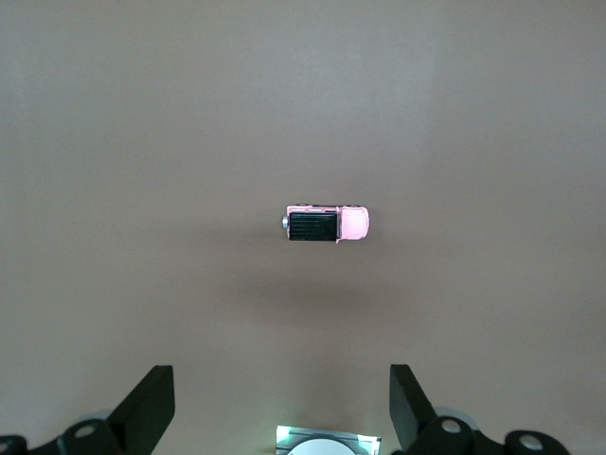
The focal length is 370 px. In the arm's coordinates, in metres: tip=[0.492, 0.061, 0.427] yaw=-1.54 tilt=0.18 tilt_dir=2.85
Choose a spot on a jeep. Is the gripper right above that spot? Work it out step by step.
Jeep: pixel (327, 225)
Where the gripper would land: (314, 200)
Offset right in the picture ≈ 0.020 m
Offset up in the picture ≈ -0.030 m
Picture right, in the arm's axes = (cos(yaw), sin(yaw)) = (cos(-1.54), sin(-1.54)) = (0.031, -1.000)
Picture up, in the arm's axes = (-sin(yaw), cos(yaw)) = (1.000, 0.031)
Move = offset right × picture right + offset up × picture up = 0.020 × (0.031, -1.000) + (-0.030) × (1.000, 0.031) = (-0.029, -0.021) m
Target = tip + move = (0.492, 0.061) + (-0.029, -0.021) = (0.463, 0.040) m
Distance to move = √((-0.029)² + (-0.021)²) = 0.036 m
Lined up (within 0.02 m)? 0.036 ≥ 0.02, so no
